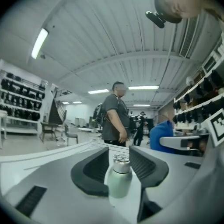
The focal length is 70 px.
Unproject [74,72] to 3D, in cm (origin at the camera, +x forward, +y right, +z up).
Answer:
(222.1, -149.2, 154.9)

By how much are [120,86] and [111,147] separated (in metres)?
0.869

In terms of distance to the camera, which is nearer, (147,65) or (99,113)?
(99,113)

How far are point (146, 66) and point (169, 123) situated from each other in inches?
92.27

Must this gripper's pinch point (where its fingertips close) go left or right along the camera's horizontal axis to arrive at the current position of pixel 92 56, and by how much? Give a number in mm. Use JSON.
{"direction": "left", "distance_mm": 616}

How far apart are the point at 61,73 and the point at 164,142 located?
3.779 metres

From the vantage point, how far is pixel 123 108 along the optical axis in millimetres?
871

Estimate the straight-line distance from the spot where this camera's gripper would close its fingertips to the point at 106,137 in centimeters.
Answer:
78.6

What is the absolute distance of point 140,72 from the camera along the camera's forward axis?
2.020 meters

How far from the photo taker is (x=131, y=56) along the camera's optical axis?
135.2 centimetres

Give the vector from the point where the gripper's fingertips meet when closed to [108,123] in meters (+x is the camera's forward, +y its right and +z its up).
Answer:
(0.750, -0.067, -0.098)

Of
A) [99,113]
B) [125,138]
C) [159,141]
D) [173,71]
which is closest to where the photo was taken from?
[159,141]

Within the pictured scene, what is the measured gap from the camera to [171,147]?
0.360ft

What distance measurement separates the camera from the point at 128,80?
8.688 ft

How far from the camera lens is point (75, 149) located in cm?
40.2

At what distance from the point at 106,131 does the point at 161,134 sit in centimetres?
75.8

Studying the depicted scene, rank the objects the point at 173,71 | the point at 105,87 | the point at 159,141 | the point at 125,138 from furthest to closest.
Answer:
the point at 105,87 > the point at 173,71 > the point at 125,138 > the point at 159,141

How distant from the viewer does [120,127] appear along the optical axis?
2.263 feet

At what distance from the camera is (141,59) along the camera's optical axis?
148.9cm

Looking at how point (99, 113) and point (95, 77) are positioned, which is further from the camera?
point (95, 77)

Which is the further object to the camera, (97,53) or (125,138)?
(97,53)

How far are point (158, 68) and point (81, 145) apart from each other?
8.828 ft

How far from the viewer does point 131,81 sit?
2631 mm

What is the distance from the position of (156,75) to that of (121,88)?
6.484 feet

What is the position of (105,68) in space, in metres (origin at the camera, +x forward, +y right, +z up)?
(2.084, -0.260, 1.548)

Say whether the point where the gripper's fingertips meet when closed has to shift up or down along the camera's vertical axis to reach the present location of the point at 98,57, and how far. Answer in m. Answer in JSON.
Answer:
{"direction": "up", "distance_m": 1.700}

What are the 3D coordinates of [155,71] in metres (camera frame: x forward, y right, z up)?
(1.790, 1.474, 1.418)
